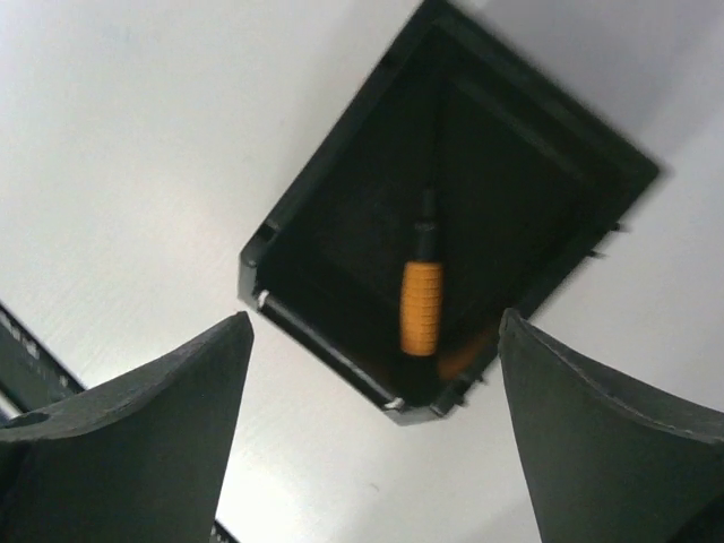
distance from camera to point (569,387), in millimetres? I'd say 94 millimetres.
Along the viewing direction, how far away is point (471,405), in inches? About 11.9 inches from the camera.
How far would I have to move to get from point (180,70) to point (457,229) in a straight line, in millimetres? About 190 millimetres.
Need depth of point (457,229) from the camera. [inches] 11.1 inches or so.
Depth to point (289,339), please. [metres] Around 0.316 metres.
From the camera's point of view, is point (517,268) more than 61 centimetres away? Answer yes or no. no
